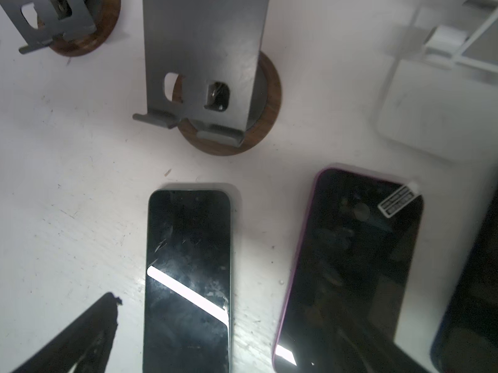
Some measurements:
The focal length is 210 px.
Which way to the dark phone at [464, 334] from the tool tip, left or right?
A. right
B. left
A. right
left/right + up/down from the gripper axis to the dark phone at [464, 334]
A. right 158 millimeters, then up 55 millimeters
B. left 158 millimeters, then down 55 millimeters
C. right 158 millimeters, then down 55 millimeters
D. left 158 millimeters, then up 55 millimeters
C. right 158 millimeters, then down 55 millimeters
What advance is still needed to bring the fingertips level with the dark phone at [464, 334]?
16 millimeters.
